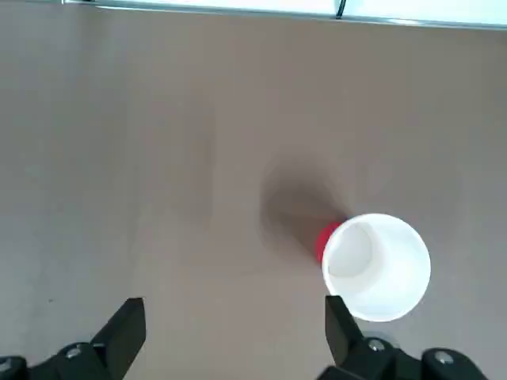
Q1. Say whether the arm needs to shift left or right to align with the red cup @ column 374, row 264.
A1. right

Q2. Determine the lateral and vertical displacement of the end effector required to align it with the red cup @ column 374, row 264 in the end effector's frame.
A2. 116 mm right, then 25 mm down

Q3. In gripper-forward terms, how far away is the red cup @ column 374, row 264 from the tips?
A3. 118 mm

